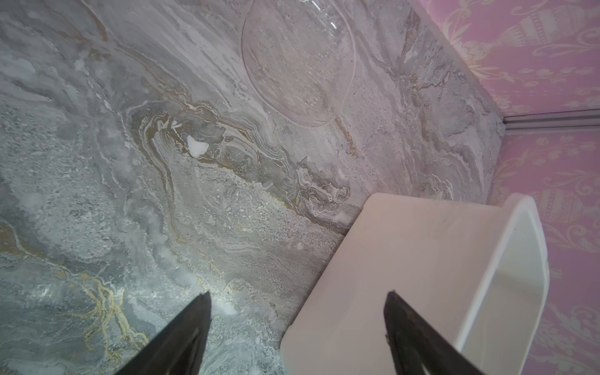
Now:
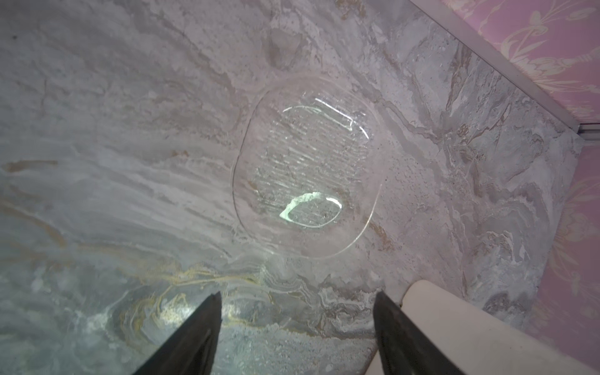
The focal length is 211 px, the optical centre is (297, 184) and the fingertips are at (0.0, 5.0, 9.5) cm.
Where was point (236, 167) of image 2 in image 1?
[243, 33]
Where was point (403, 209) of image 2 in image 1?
[366, 124]
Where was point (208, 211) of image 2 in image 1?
[218, 60]
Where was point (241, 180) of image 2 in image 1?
[246, 46]
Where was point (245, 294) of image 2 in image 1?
[238, 145]
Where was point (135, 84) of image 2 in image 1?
out of view
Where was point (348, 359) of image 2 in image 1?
[316, 245]
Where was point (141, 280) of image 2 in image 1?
[158, 96]
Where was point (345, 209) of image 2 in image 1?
[321, 104]
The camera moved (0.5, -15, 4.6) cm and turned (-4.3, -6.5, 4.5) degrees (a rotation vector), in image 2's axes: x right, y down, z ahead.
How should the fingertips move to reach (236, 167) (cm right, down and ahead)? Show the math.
In image 1: (243, 33)
Lens distortion: small, but non-square pixels can throw off triangulation
Depth by eye ~ 17.3 cm
Right of the camera = (x - centre x) * depth / focal length = (236 - 297) * 17.3 / 211 = -5.0 cm
Down from the camera = (y - centre y) * depth / focal length = (167 - 184) * 17.3 / 211 = -1.4 cm
Offset = (right, down, depth) - fingertips = (-5.0, -1.4, 17.3) - (0.0, 5.0, 9.5) = (-5.0, -6.4, 7.8) cm
Would the fingertips close on that exact spot? no
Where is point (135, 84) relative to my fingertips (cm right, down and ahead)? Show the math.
In image 1: out of view, so can't triangulate
Depth by eye ~ 13.8 cm
Right of the camera ~ -10.7 cm
Down from the camera ~ -6.2 cm
Offset = (right, down, depth) - fingertips = (-10.7, -6.2, 13.8) - (0.0, 5.0, 9.5) = (-10.7, -11.2, 4.3) cm
Would the fingertips close on that exact spot? no
